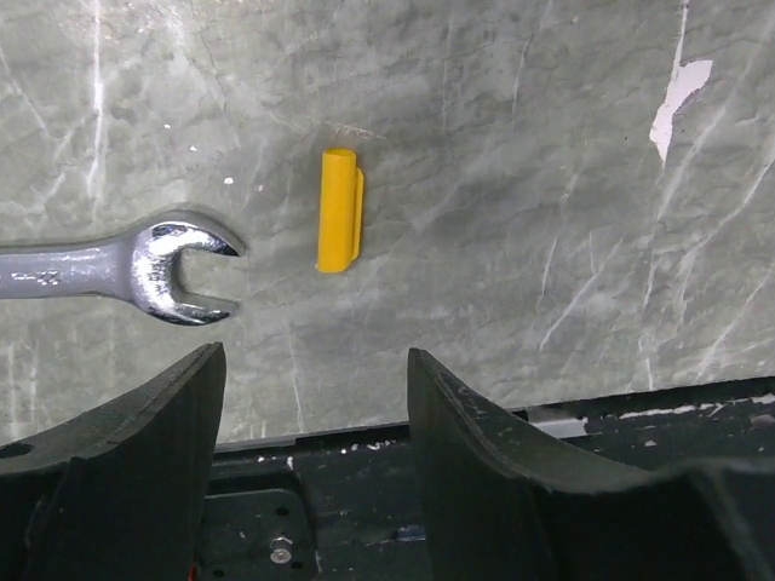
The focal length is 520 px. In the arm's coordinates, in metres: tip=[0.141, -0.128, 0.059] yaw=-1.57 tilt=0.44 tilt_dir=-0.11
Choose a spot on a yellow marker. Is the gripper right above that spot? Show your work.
Yellow marker: at (339, 176)
Where the gripper would land: (313, 278)
Error right in the picture: about 0.009 m
Error up in the picture: about 0.042 m
Picture right, in the arm's axes = (cos(yaw), sin(yaw)) = (cos(-1.57), sin(-1.57)) = (0.001, -1.000)
Picture up, in the arm's axes = (-sin(yaw), cos(yaw)) = (1.000, 0.001)
Move = error right * picture right + error up * picture up = 0.009 * (0.001, -1.000) + 0.042 * (1.000, 0.001) = (0.042, -0.009) m
New position = tip + move = (0.141, -0.128) + (0.042, -0.009) = (0.183, -0.137) m
Distance to move = sqrt(0.042^2 + (-0.009)^2) = 0.043 m
Lined up (within 0.02 m)? 0.043 >= 0.02, so no
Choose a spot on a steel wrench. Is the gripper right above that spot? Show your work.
Steel wrench: at (121, 266)
Where the gripper would land: (313, 278)
Error right in the picture: about -0.069 m
Error up in the picture: about 0.008 m
Picture right, in the arm's axes = (cos(yaw), sin(yaw)) = (cos(-1.57), sin(-1.57)) = (0.001, -1.000)
Picture up, in the arm's axes = (-sin(yaw), cos(yaw)) = (1.000, 0.001)
Move = error right * picture right + error up * picture up = -0.069 * (0.001, -1.000) + 0.008 * (1.000, 0.001) = (0.008, 0.069) m
New position = tip + move = (0.141, -0.128) + (0.008, 0.069) = (0.149, -0.059) m
Distance to move = sqrt(0.008^2 + 0.069^2) = 0.069 m
Lined up (within 0.02 m)? 0.069 >= 0.02, so no
